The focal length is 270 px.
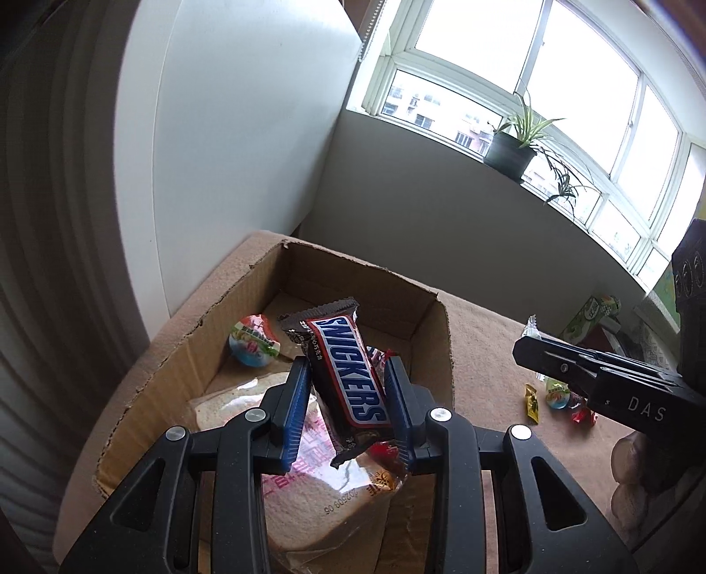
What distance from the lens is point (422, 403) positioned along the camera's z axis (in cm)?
8.4

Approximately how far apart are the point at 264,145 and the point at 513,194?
683mm

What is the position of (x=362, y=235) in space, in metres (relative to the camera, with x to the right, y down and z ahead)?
(0.044, -0.173, 0.792)

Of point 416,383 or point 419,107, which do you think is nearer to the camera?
point 416,383

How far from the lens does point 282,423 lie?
0.073 meters

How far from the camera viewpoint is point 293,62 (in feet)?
0.802

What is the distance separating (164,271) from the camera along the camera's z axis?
0.194 metres

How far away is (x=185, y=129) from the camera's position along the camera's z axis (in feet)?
0.480

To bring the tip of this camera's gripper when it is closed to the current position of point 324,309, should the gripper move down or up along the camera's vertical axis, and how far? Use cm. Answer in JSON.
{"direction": "up", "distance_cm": 2.7}

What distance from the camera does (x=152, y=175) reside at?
135 mm

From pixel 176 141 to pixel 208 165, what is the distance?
5.8 cm

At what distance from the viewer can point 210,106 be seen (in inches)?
6.28

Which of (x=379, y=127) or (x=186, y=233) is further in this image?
(x=379, y=127)

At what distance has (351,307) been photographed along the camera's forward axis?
134mm

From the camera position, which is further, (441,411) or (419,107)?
(419,107)

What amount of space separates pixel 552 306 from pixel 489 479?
0.933 meters

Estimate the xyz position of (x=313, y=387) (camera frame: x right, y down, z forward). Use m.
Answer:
(-0.015, 0.041, 0.113)

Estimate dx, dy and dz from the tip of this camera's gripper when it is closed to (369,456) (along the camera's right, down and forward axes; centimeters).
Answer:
(1.3, 6.1, 0.8)

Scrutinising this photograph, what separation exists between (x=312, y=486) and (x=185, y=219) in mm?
223

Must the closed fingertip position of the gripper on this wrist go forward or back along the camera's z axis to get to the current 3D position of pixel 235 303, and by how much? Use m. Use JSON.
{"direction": "forward", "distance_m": 0.059}

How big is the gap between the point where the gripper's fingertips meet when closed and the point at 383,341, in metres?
0.142

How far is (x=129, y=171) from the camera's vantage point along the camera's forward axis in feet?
0.351

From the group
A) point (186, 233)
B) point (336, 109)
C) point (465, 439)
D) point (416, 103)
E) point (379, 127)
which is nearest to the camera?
point (465, 439)

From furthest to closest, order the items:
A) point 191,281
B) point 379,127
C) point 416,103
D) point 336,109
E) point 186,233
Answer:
point 416,103
point 379,127
point 336,109
point 191,281
point 186,233

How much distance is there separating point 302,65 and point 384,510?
485 millimetres

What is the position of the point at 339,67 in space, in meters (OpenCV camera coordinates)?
(-0.017, -0.458, 0.408)

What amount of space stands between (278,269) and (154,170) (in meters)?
0.147
